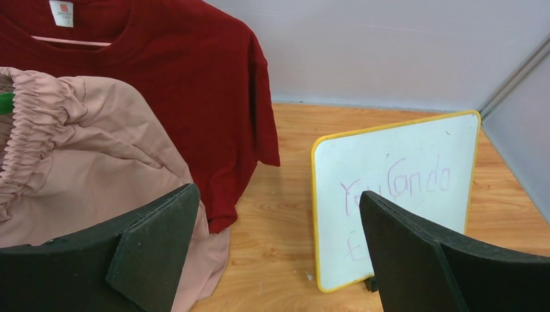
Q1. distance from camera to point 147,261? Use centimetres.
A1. 9.4 cm

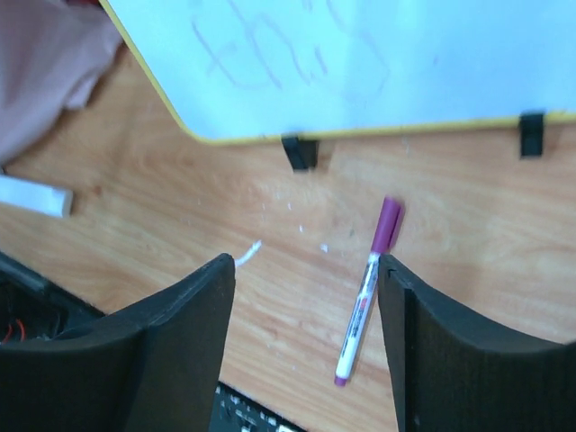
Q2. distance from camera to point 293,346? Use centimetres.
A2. 30.8 cm

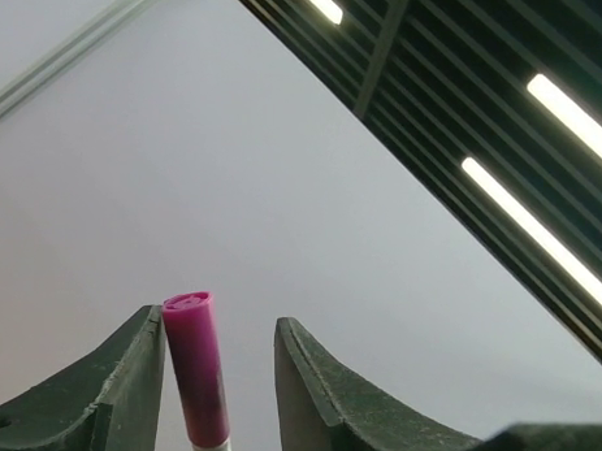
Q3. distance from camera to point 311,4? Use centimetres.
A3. 326.5 cm

